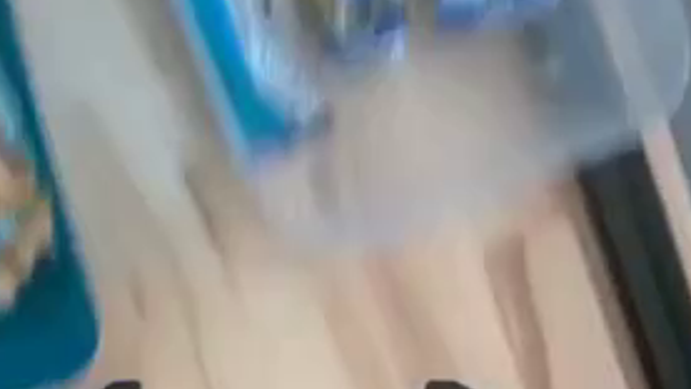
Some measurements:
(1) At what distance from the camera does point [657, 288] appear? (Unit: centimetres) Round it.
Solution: 36
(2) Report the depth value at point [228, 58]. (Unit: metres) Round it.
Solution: 0.29
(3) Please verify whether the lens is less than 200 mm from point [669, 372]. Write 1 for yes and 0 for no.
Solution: 0
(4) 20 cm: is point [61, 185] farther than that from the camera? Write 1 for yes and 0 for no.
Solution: 1
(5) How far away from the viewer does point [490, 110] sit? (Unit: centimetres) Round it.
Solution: 34
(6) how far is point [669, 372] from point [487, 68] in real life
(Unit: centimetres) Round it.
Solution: 15
